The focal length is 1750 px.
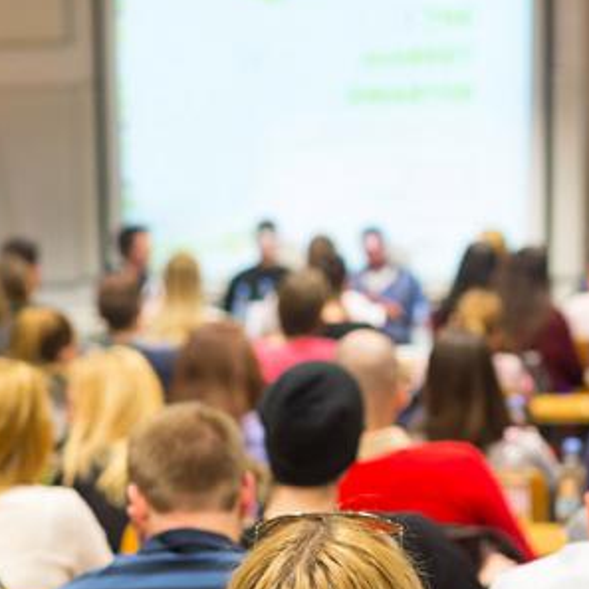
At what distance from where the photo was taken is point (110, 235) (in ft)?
43.9

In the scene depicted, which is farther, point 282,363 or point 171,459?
point 282,363

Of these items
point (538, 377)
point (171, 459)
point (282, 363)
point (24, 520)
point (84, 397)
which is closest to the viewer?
point (171, 459)

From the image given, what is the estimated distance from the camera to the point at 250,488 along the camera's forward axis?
12.4ft

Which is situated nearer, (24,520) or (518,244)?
(24,520)

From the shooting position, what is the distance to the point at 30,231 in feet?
44.8

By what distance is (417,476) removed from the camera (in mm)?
4120

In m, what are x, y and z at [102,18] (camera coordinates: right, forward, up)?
(-1.43, 13.19, 2.04)

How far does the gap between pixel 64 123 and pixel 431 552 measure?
399 inches

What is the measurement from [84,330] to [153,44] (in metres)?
2.21

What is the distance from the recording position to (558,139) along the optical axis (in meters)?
12.6

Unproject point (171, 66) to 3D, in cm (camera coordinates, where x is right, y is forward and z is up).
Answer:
(-91, 1316, 169)

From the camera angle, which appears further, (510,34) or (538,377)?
(510,34)

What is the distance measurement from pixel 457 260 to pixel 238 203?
5.61 ft

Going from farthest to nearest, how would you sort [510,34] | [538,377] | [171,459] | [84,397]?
[510,34] > [538,377] > [84,397] > [171,459]

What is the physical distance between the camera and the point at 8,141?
44.6 ft

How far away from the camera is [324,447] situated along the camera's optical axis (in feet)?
12.5

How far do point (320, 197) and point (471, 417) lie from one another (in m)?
7.98

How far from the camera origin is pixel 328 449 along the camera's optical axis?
380 cm

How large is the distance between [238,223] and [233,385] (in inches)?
298

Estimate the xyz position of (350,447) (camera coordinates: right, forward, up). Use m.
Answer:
(0.12, 3.84, -0.34)

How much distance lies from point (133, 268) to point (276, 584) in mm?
9970

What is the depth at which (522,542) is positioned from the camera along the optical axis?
4.14m
